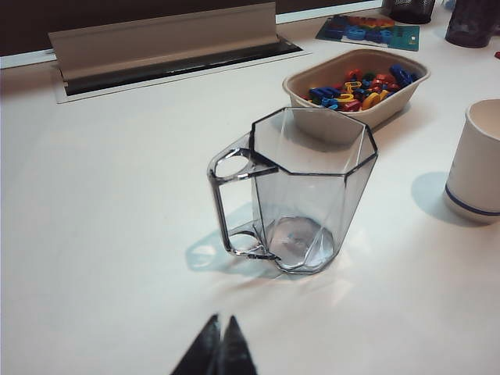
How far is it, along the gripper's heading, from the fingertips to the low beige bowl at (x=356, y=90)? The low beige bowl at (x=356, y=90): 381 mm.
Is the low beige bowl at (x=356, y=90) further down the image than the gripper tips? No.
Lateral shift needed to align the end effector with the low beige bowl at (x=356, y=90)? Probably 129 mm right.
